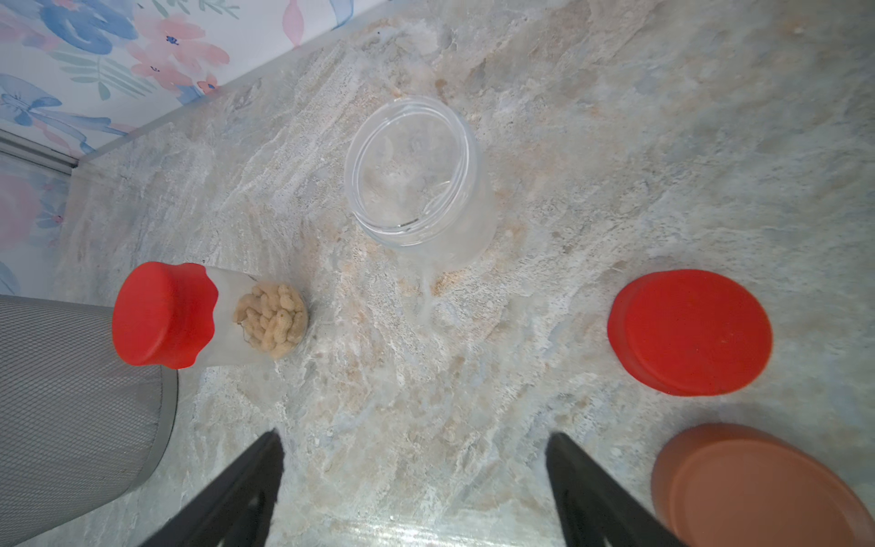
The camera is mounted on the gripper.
Suppose the brown lid at pixel (757, 484) were carried across to the other side of the gripper. Would the gripper then be to the left of it, as the camera sees it?
(A) yes (B) no
B
Scanning the gripper right-to-left across the camera view, does it line up with the loose red lid at pixel (691, 331) after or before crossing where it is now?
(A) before (B) after
A
Which direction, left or right, would a camera pan that heads toward the brown lid at pixel (757, 484)?
(A) right (B) left
A
